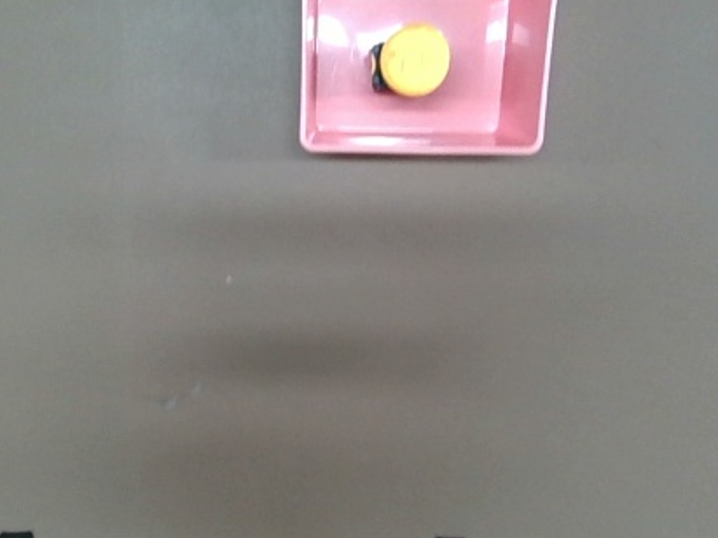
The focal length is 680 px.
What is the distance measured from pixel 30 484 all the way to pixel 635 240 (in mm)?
509

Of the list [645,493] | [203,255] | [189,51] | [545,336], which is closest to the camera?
[189,51]

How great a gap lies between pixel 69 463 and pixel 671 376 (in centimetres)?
48.0

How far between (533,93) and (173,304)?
287 mm

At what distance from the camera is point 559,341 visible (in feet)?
1.729

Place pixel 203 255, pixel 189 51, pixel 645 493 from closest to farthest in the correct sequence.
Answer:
pixel 189 51, pixel 203 255, pixel 645 493

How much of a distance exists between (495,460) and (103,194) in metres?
0.365

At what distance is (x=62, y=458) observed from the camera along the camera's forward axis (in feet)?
1.700

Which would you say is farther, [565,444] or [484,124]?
[565,444]

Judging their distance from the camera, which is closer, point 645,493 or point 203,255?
point 203,255

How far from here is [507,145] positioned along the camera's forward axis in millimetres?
443

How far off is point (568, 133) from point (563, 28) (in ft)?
0.227

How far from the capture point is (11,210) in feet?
1.551

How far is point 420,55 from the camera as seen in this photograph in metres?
0.394

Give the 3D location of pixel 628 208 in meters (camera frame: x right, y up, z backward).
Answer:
(0.191, 0.042, -0.509)

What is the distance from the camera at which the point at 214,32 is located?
0.460 m

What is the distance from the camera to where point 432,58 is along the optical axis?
1.297 feet

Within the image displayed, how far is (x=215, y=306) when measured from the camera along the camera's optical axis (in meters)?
0.501

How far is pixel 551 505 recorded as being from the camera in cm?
55.8

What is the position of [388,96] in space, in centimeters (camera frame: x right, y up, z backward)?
(1.9, 11.8, -47.8)

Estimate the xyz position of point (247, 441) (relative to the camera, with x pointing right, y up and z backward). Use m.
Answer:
(-0.089, -0.137, -0.526)

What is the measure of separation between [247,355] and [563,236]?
249mm
